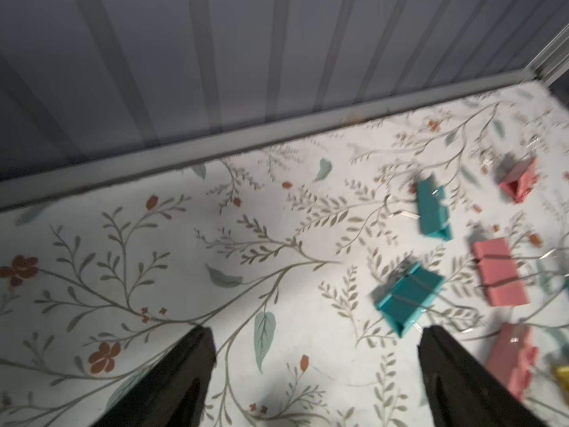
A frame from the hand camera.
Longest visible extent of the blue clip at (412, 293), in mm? Best guess, 50 mm.
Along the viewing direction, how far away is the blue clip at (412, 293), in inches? Roughly 7.6 in.
